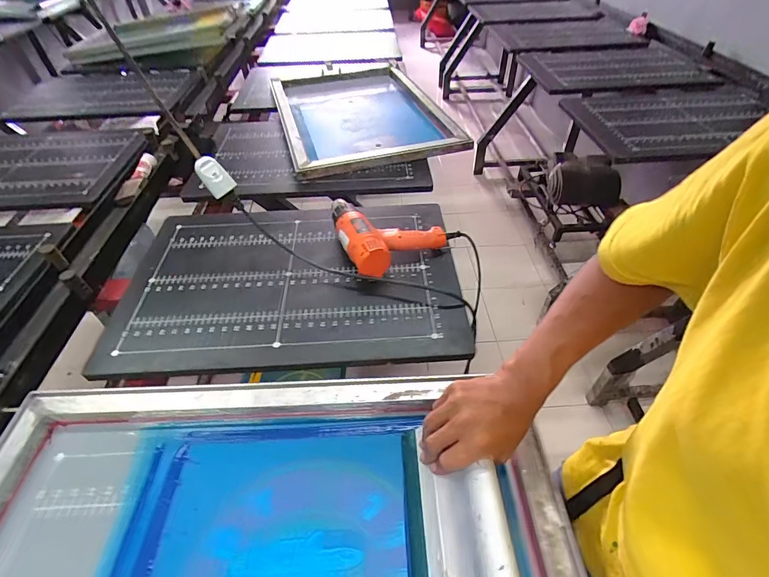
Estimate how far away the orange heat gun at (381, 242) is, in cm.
75.7
